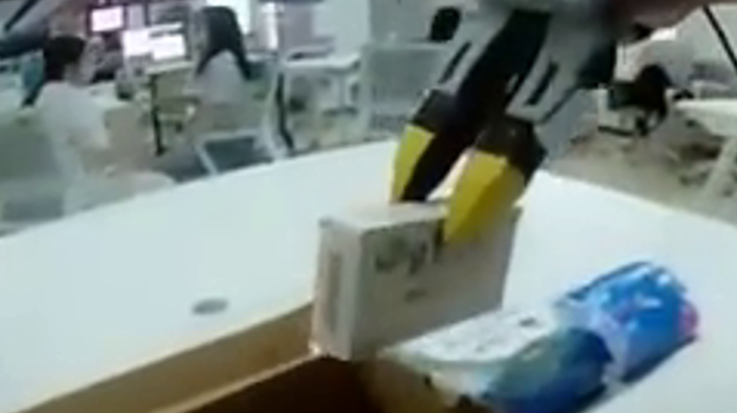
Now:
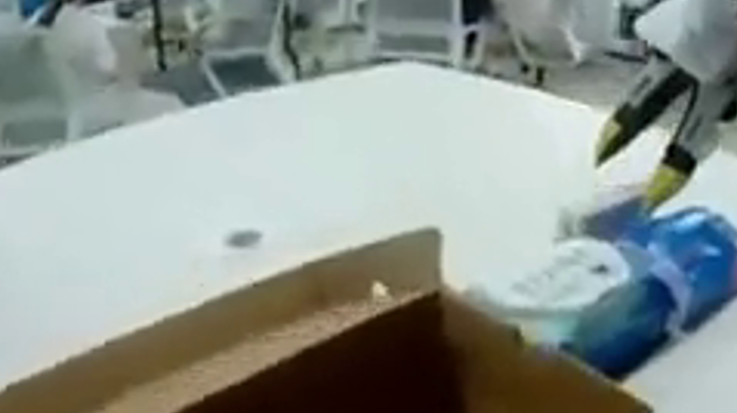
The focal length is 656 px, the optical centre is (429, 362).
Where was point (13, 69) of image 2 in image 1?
[13, 146]
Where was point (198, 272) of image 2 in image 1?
[166, 338]
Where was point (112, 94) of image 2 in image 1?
[110, 173]
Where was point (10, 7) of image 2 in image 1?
[14, 85]
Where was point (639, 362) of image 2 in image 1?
out of view
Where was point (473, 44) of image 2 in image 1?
hidden
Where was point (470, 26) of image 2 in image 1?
hidden
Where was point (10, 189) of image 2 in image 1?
[1, 258]
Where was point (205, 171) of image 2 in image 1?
[182, 244]
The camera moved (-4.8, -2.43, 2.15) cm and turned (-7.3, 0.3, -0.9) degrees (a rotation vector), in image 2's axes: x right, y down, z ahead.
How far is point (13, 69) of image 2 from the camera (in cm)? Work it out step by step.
In image 1: (13, 146)
Lens distortion: too large to triangulate
Estimated depth ≈ 187.0 cm
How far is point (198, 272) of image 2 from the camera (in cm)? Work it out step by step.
In image 1: (166, 338)
Lens distortion: too large to triangulate
Estimated depth ≈ 58.3 cm
